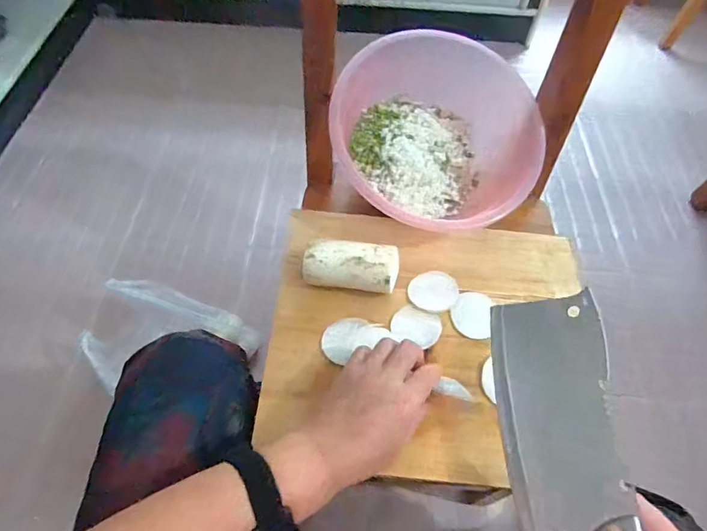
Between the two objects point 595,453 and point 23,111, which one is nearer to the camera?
point 595,453

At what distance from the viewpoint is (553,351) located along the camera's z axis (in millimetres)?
389

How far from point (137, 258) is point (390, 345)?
89.6 cm

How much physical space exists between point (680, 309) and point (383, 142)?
949 mm

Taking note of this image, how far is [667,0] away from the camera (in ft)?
4.812

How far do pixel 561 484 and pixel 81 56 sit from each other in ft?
5.254

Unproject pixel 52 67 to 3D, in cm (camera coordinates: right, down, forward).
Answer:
(-86.3, -56.7, 127.1)

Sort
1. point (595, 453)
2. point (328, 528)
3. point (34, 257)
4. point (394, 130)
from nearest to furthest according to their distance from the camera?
point (595, 453), point (394, 130), point (328, 528), point (34, 257)

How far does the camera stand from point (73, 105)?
1253 mm

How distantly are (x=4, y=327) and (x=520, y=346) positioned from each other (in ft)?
3.401

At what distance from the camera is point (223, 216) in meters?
1.179

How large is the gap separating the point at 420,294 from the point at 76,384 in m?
0.764

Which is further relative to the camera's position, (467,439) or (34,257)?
(34,257)

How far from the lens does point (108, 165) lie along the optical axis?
46.40 inches

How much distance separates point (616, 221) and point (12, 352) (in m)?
1.446

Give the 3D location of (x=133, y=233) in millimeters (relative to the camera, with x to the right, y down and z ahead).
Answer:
(-552, -80, 1112)

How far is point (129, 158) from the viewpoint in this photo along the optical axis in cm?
119.5

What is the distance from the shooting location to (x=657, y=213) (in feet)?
3.942

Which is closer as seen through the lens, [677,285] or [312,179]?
[312,179]

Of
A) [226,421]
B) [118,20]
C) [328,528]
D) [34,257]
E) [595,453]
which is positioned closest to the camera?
[595,453]

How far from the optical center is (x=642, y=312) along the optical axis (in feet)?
3.619

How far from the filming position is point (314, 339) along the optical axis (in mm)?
496

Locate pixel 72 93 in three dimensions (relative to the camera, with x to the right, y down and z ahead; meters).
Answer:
(-0.807, -0.494, 1.271)
